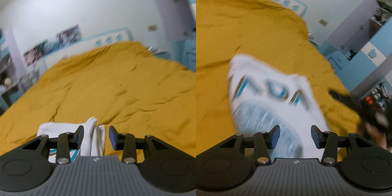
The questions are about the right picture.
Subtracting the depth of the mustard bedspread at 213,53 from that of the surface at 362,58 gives 3.6 feet.
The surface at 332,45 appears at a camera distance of 5.7 feet.
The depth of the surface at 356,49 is 5.8 feet.
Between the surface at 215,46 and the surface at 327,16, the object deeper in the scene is the surface at 327,16.
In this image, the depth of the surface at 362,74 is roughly 4.6 feet.
